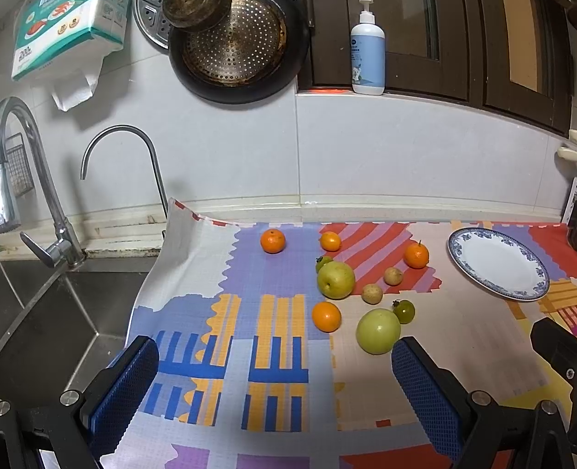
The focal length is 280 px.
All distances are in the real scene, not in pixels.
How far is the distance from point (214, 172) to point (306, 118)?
19.1 centimetres

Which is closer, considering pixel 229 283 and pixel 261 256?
pixel 229 283

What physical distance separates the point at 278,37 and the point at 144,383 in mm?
435

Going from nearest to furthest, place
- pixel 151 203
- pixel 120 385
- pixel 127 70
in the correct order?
pixel 120 385 < pixel 127 70 < pixel 151 203

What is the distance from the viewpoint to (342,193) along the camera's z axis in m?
0.516

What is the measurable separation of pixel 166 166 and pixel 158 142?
0.050m

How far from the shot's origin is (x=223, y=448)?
0.618 feet

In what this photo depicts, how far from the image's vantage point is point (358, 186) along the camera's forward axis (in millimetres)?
507

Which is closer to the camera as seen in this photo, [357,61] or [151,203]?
[357,61]

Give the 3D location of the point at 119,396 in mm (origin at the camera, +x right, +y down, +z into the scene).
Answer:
(-52, 49, 65)

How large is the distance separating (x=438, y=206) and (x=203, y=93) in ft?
1.567

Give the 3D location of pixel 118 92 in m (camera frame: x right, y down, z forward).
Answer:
(-0.313, -0.275, 0.413)

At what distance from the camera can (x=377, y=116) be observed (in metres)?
0.440

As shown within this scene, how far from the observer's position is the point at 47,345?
1.245ft

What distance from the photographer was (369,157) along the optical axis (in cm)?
47.8

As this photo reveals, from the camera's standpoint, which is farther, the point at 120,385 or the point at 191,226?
the point at 191,226

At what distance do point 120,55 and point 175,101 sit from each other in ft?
0.511

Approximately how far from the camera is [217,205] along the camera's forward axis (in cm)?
52.6

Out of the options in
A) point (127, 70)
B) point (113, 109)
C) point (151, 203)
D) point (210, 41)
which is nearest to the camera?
point (210, 41)

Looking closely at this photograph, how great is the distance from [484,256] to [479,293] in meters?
0.113

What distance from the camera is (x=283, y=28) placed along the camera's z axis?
336 mm

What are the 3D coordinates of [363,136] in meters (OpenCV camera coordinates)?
(0.130, -0.172, 0.460)

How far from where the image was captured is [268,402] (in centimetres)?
23.3
